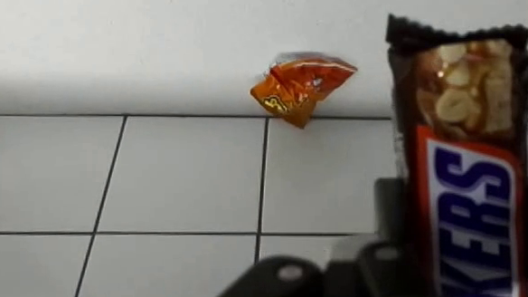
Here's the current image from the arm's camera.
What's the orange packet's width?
around 109 mm
